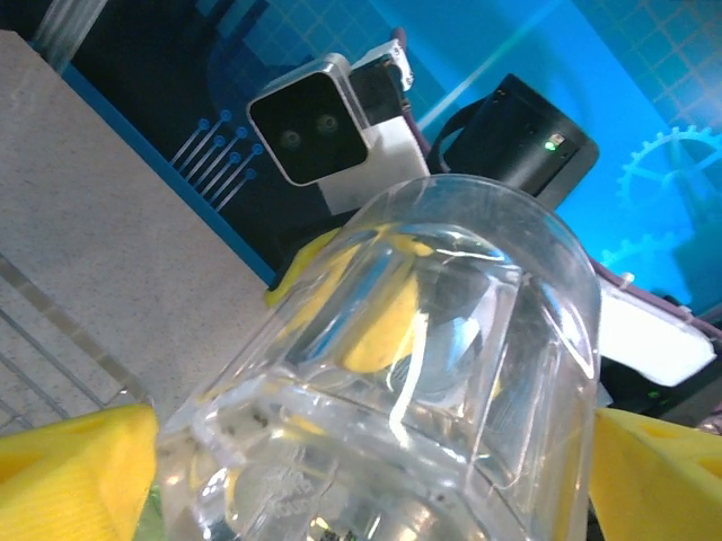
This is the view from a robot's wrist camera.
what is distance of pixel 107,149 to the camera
64.1 centimeters.
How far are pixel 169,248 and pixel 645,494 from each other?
62.2 centimeters.
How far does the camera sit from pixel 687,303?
68.3 centimeters.
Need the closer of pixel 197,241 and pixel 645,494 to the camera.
Pixel 645,494.
